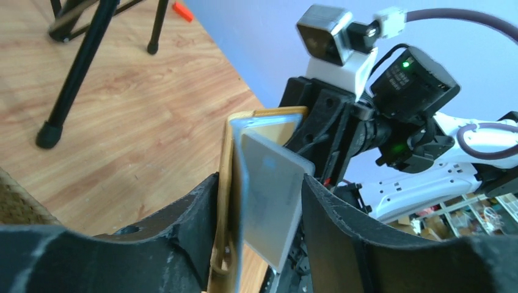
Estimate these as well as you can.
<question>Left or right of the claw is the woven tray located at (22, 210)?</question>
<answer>Left.</answer>
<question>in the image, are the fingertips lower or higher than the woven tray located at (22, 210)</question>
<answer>Higher.</answer>
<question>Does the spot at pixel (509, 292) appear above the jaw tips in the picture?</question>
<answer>No.</answer>
